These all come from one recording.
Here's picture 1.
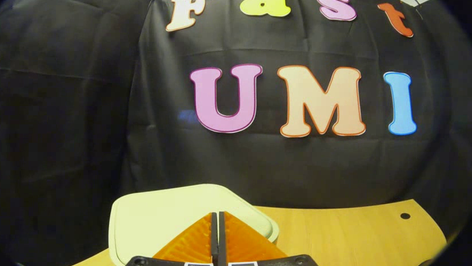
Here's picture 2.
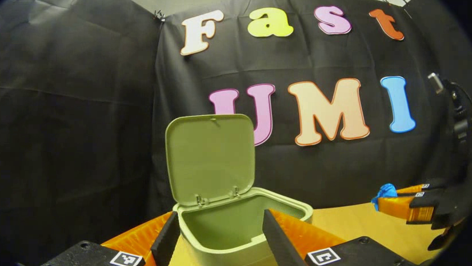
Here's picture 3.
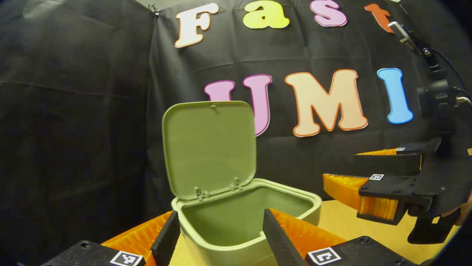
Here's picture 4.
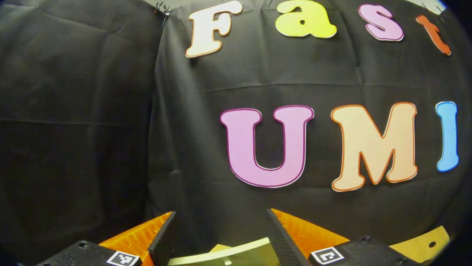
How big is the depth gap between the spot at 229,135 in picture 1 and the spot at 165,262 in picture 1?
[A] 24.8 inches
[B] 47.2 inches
[A]
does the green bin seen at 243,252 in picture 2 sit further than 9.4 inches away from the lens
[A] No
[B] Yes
[A]
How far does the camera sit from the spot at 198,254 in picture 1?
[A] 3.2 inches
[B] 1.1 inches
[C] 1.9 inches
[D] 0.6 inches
[A]
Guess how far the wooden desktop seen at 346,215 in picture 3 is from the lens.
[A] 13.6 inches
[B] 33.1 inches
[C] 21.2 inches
[C]
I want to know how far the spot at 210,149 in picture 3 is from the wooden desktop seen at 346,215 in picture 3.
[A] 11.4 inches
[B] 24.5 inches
[B]
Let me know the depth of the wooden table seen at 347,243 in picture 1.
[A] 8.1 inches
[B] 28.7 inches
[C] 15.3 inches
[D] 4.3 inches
[C]
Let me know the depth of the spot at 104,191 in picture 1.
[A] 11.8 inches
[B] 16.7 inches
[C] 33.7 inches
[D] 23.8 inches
[D]
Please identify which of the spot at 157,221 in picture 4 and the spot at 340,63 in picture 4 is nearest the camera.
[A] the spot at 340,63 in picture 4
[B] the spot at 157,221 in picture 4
[B]
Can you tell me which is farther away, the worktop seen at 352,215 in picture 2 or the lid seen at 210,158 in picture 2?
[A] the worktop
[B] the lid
[A]
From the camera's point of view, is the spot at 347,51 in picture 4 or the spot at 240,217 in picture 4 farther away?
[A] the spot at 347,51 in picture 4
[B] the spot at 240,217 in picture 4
[B]
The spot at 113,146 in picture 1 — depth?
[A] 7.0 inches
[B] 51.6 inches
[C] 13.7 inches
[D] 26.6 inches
[D]
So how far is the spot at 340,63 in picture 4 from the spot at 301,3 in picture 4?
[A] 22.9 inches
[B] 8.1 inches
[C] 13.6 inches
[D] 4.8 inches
[C]
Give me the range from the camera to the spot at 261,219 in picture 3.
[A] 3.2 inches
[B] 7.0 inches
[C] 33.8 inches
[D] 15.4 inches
[D]
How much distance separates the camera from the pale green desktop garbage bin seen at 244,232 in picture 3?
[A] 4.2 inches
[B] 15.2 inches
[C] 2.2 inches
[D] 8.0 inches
[B]
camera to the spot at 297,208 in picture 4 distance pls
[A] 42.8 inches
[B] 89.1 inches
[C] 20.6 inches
[C]
